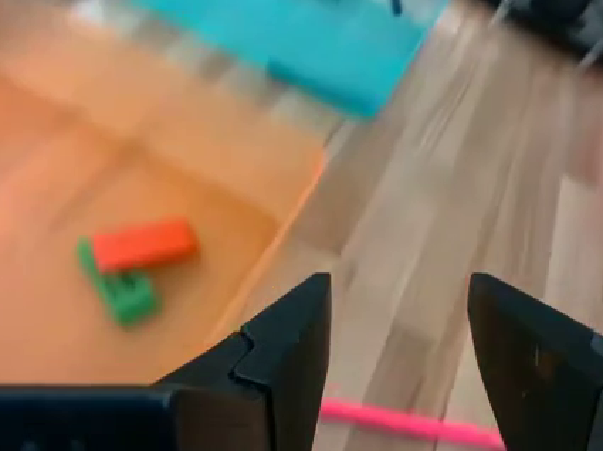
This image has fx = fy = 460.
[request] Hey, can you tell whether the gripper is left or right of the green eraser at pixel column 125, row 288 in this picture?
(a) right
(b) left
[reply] a
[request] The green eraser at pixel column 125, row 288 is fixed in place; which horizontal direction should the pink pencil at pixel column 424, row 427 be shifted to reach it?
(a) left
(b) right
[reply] a
